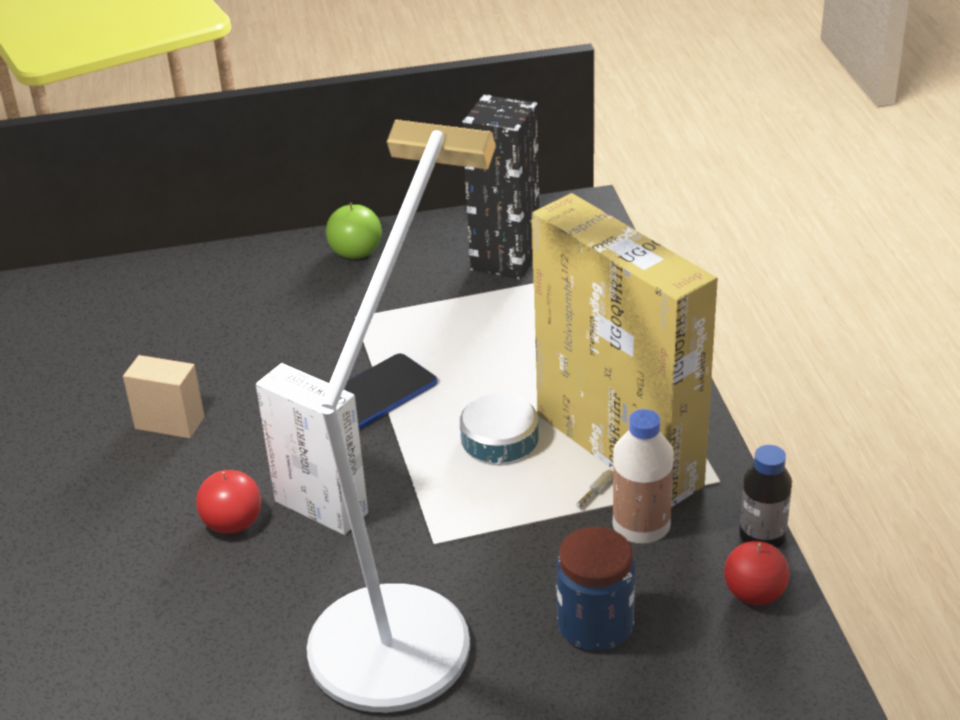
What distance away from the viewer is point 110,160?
2106 millimetres

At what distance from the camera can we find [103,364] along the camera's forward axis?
1851 millimetres

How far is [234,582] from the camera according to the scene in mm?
1560

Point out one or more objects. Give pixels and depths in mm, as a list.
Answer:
- plug (596, 487): 1630 mm
- bottle (766, 498): 1522 mm

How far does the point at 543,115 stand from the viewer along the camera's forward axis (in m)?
2.196

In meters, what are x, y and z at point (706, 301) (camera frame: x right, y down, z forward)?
(0.214, -0.055, 1.483)

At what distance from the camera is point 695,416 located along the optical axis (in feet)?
5.134

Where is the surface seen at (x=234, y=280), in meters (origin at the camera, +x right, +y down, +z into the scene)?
(-0.309, -0.100, 1.977)

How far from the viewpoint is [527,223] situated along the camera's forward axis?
1.928 metres

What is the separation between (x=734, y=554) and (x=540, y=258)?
357 millimetres

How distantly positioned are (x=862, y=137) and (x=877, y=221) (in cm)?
35.3

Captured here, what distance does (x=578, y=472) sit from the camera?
1.665m

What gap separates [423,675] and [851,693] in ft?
1.270

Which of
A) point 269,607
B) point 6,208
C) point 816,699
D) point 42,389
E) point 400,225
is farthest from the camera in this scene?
point 6,208

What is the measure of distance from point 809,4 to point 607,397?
282.0cm

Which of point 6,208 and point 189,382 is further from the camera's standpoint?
point 6,208

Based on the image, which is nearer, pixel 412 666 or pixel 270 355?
pixel 412 666

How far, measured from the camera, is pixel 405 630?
1.476m
